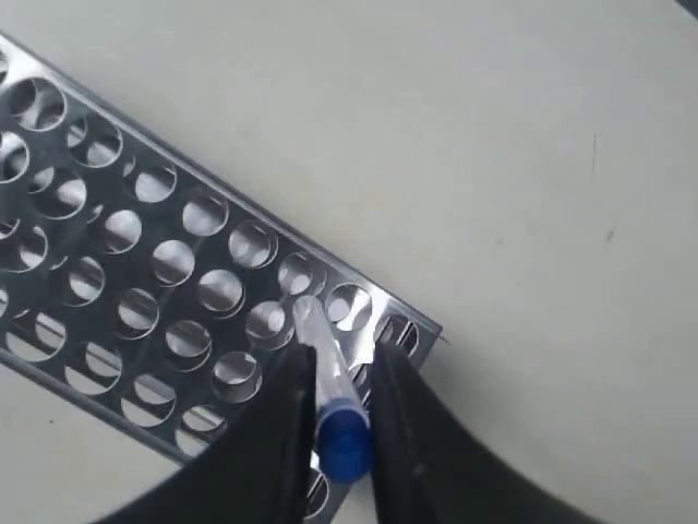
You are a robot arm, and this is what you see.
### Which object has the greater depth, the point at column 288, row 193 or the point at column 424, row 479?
the point at column 288, row 193

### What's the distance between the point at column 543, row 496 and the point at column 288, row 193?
around 10.8 inches

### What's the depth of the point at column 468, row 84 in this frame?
around 14.0 inches

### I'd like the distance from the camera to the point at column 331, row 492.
around 9.4 inches

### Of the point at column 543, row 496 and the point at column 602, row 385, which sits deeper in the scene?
the point at column 602, row 385

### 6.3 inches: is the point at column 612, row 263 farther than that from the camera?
yes

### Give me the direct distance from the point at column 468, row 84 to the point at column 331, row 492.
around 10.2 inches

